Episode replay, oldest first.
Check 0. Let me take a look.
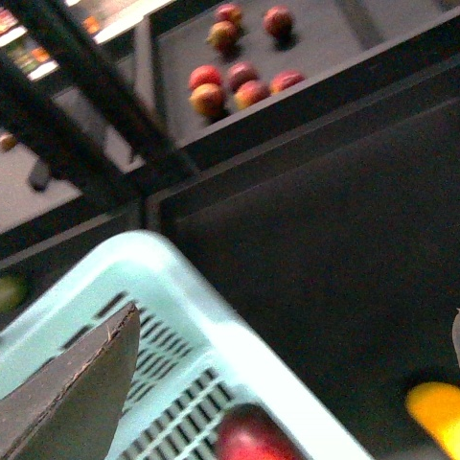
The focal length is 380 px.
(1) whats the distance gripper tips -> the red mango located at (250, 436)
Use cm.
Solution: Around 30.0 centimeters.
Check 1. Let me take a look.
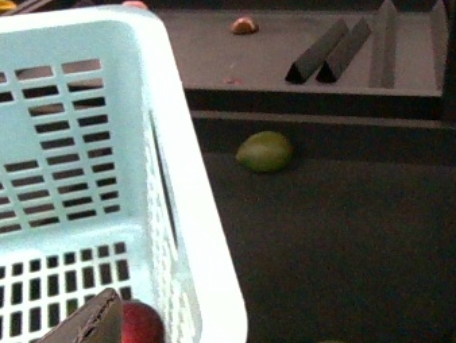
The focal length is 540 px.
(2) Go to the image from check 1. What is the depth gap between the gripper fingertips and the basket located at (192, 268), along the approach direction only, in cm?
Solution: Around 11.5 centimeters.
